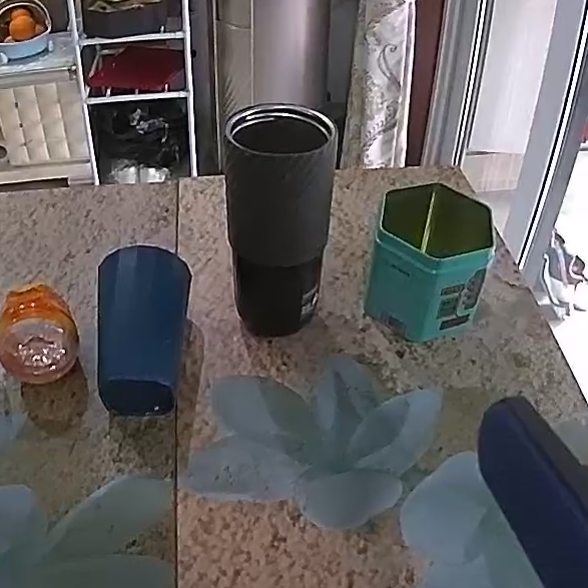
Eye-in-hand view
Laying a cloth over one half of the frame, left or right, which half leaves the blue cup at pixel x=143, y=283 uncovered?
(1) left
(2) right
2
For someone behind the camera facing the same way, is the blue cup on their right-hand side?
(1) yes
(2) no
2
